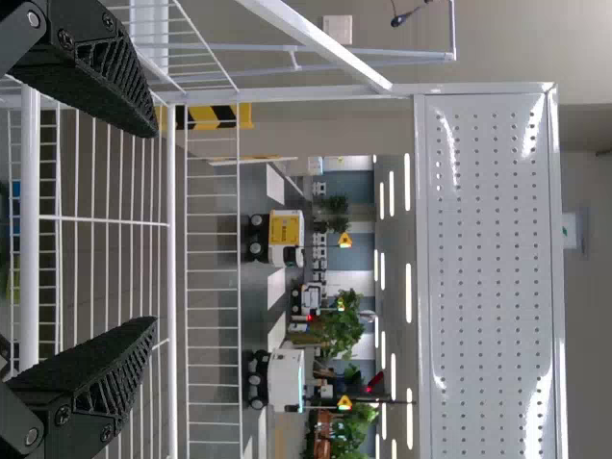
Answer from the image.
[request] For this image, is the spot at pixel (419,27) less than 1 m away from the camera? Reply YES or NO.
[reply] NO.
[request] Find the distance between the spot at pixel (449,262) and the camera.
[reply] 0.506 m.
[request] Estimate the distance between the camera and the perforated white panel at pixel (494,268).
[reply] 0.504 m.
